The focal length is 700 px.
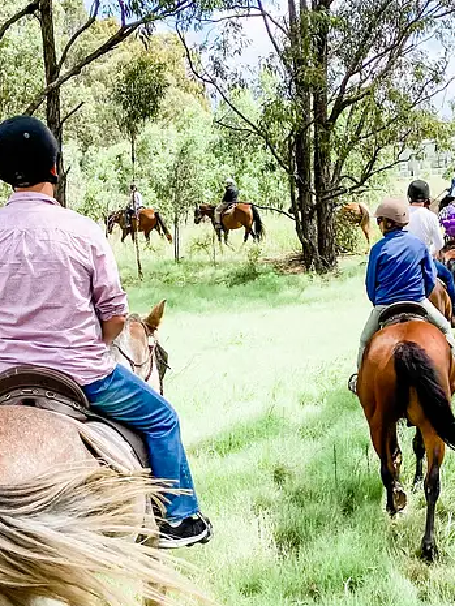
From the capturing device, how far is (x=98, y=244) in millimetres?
3033

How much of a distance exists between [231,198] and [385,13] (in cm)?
664

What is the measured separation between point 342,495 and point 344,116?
61.4ft

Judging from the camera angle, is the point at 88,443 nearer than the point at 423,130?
Yes

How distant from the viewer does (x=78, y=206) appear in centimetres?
2765

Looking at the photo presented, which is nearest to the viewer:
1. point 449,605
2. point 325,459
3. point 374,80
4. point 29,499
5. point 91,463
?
point 29,499

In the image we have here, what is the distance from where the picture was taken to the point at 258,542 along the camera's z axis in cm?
424

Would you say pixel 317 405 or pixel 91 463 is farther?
pixel 317 405

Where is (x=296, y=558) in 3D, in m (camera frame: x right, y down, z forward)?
(0.42, 1.56, 4.06)

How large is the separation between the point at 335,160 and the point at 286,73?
13.5ft

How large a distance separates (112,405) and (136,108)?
20.0 m

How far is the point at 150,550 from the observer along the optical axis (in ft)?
6.52

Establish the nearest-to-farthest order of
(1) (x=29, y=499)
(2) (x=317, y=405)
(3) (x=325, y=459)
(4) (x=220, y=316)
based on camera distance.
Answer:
(1) (x=29, y=499)
(3) (x=325, y=459)
(2) (x=317, y=405)
(4) (x=220, y=316)

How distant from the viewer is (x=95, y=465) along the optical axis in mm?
2398

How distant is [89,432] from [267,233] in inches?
893

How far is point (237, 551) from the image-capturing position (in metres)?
4.16

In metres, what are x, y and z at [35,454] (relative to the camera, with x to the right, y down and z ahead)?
(-0.67, 0.54, 2.51)

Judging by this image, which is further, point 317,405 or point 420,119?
point 420,119

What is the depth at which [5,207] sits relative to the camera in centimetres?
302

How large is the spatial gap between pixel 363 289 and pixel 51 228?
1411cm

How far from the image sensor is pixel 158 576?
6.04 ft

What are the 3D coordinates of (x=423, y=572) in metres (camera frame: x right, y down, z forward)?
(1.16, 1.61, 3.87)

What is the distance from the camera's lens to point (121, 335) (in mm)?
3890
